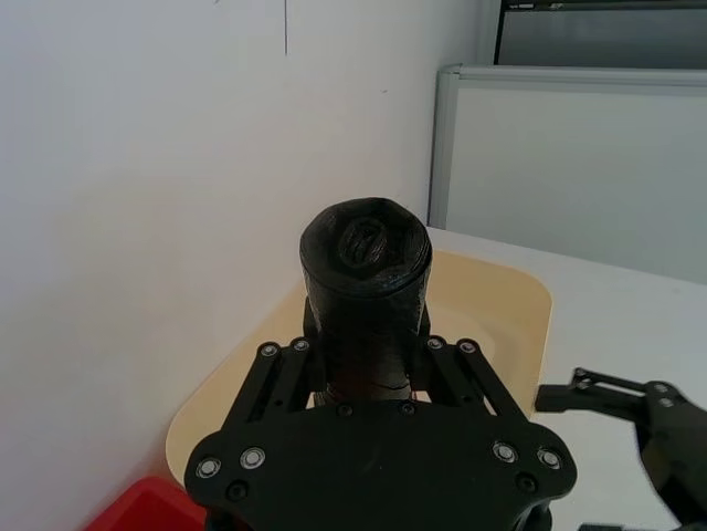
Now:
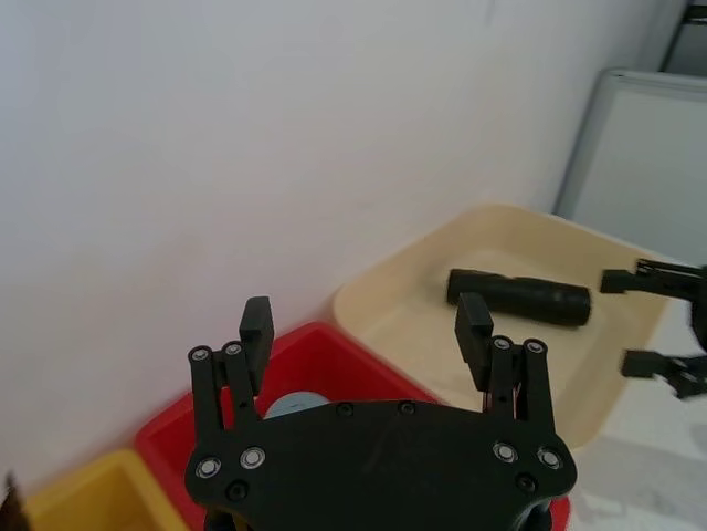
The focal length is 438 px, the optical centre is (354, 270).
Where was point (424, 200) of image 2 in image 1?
[266, 270]
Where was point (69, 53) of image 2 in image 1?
out of view
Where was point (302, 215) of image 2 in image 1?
[74, 366]
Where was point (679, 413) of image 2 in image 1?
[584, 445]
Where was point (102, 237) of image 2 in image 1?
out of view
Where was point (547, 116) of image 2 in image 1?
[393, 131]
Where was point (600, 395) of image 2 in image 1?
hidden
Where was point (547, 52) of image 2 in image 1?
[374, 68]
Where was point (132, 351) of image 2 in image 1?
out of view
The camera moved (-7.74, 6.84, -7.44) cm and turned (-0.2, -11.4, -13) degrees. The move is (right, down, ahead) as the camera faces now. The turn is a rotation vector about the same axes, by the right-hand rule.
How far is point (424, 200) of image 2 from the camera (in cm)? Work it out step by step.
Same point in image 1: (266, 270)
Lens distortion: small
Corrected for the turn = (266, 270) rotated by (0.2, 11.4, 13) degrees = (356, 259)
Shift in x = 356 - 424 = -68 px
Pixels from centre = 356 - 354 = 2 px
Depth = (focal length * move right - pixels from centre * move ahead) / shift = (438 * (-7.74) - 2 * (-7.44)) / (-68) = (-3390.12 - (-14.88)) / (-68) = -3375.24 / (-68) = 49.6 cm
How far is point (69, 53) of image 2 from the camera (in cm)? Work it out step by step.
Same point in image 1: out of view, so can't triangulate
Estimated depth ~ 20.2 cm
